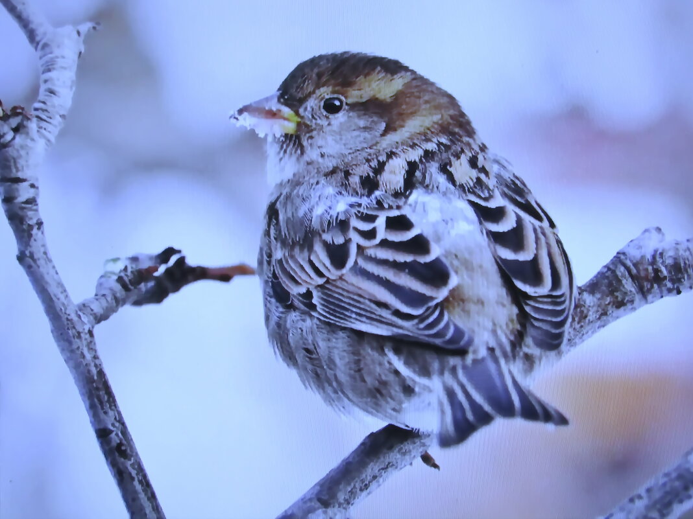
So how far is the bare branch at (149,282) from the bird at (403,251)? ~6.1 cm
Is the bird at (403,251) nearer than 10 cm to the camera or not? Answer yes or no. no
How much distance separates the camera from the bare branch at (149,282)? ~21.2 cm
